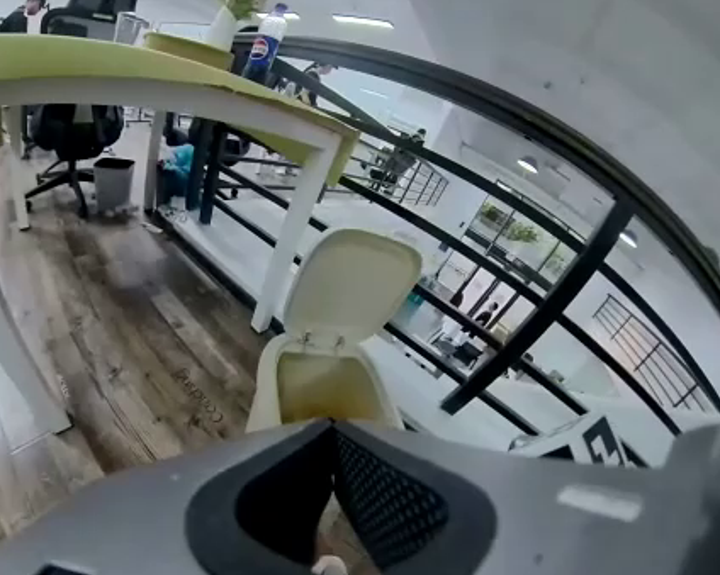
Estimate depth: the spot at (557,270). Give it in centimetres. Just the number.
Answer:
603.0
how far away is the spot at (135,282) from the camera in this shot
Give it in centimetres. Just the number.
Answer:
77.7
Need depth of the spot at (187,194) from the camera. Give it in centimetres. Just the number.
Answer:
113.7
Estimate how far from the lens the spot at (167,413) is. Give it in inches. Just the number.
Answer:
20.3
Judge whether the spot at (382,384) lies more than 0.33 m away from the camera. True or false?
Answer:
True.
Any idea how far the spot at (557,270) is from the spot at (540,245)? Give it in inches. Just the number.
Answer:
33.7
